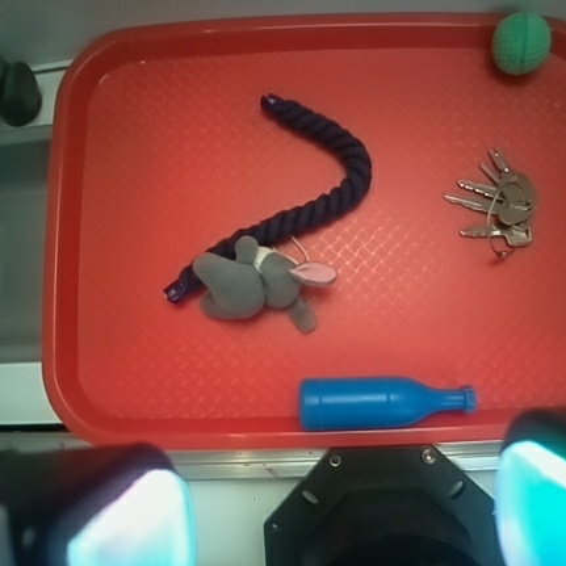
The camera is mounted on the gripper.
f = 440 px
Question: If you rotated the image a full 360 degrees, which side of the blue bottle at (380, 403) would the green ball be on, right or left?
Answer: right

Question: Would a rightward swipe starting at the keys at (502, 210), as seen by the camera, head toward the blue bottle at (380, 403)?
Answer: no

Question: Suppose a toy car drives from the keys at (502, 210) straight to the photo's left side. Does it have to cross the middle of the photo?
Answer: yes

Question: To drag a selection box from the center of the grey plush mouse to the center of the blue bottle at (380, 403) in top-origin pixel coordinates, would the y displacement be negative or positive?
Answer: positive

